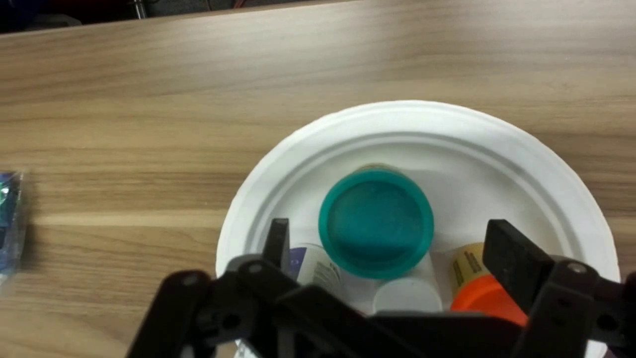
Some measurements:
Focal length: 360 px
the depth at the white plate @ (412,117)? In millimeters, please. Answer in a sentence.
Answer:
In camera coordinates, the white plate @ (412,117) has a depth of 180 millimeters.
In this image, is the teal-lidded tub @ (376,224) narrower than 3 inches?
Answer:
Yep.
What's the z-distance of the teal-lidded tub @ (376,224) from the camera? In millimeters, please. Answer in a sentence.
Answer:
Measured from the camera, the teal-lidded tub @ (376,224) is 161 millimeters away.
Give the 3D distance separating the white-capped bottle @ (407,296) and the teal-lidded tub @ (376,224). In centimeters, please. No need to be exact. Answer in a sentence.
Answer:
Measured point to point, the white-capped bottle @ (407,296) and the teal-lidded tub @ (376,224) are 4 centimeters apart.
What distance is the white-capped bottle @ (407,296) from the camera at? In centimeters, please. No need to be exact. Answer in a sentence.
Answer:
Relative to the camera, the white-capped bottle @ (407,296) sits at a depth of 16 centimeters.
